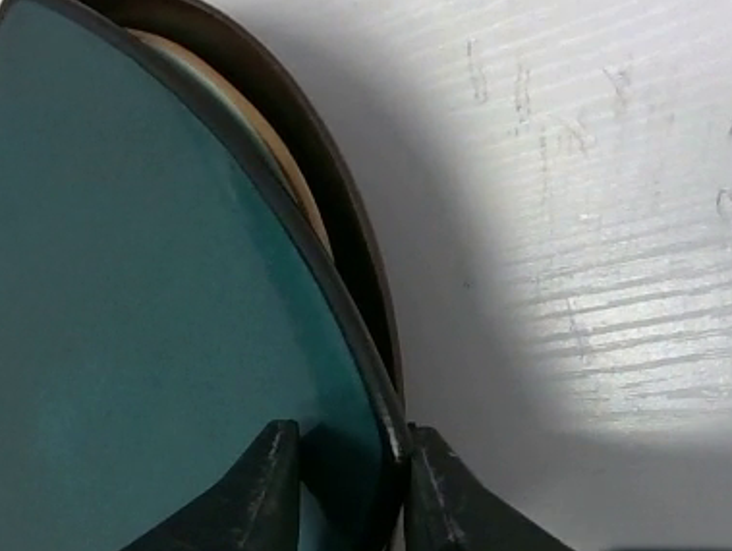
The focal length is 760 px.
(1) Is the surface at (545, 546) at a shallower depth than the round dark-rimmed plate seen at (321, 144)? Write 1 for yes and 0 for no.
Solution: 1
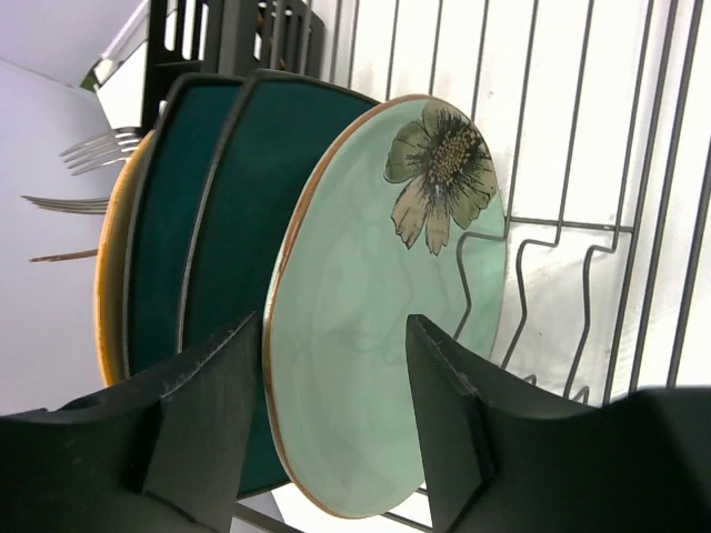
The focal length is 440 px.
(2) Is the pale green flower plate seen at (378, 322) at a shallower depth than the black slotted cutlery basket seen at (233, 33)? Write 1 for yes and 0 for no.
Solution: 1
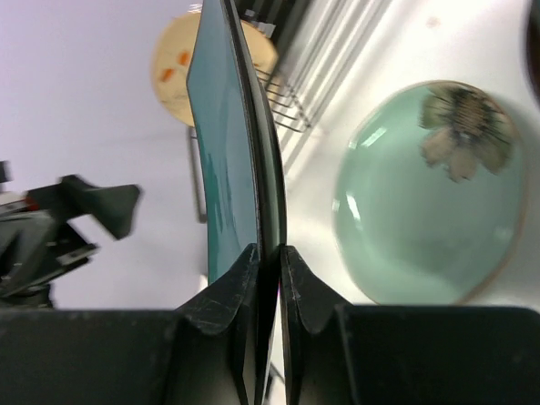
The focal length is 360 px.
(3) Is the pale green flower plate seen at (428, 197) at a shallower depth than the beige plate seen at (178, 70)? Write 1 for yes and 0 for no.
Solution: 1
